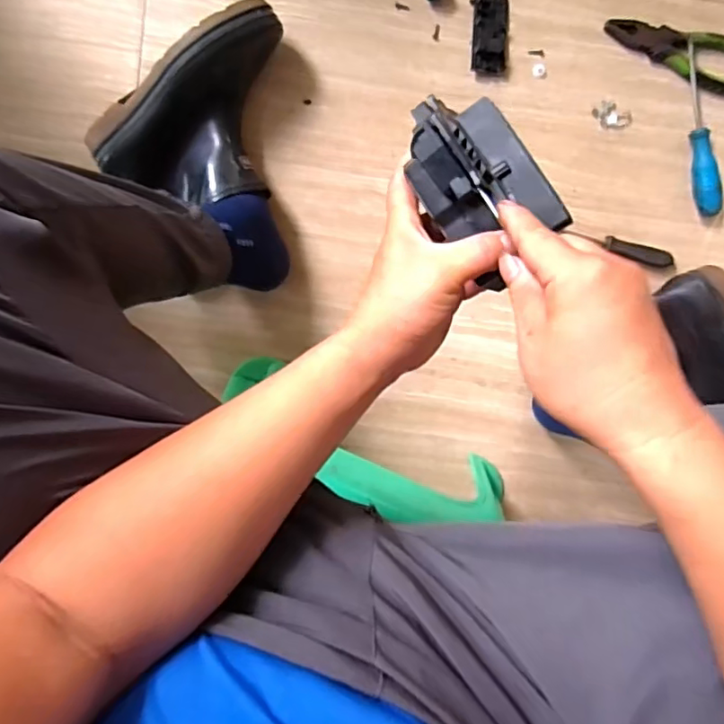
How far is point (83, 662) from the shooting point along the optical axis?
277 mm

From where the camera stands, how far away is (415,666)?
34.0cm

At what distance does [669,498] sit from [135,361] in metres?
0.303

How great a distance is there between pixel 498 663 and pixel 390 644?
76mm

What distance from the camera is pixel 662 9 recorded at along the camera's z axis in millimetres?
607

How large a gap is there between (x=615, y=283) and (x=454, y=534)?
8.66 inches

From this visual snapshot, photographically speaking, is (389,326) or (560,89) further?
(560,89)

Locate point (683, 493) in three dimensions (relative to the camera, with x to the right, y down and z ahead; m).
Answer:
(0.139, 0.055, 0.259)

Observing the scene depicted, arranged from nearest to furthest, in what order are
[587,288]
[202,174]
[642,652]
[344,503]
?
[587,288] → [642,652] → [344,503] → [202,174]

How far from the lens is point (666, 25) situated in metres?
0.611

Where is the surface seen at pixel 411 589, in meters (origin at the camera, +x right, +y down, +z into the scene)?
(0.031, 0.141, 0.384)

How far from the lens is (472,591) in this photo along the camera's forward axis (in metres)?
0.397

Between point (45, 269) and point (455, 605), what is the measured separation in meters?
0.322

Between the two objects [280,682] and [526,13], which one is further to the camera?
[526,13]

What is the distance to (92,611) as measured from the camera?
286mm

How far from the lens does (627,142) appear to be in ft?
2.120

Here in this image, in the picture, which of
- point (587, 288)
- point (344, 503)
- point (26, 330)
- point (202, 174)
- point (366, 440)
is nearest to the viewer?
point (587, 288)

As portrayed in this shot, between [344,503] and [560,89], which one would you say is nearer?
[344,503]

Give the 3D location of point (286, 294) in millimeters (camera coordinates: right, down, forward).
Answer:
(-90, -85, 682)

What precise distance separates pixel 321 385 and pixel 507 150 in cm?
18.9

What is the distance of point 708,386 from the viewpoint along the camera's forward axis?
2.103ft

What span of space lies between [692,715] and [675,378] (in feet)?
0.643

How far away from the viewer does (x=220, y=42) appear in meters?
0.553
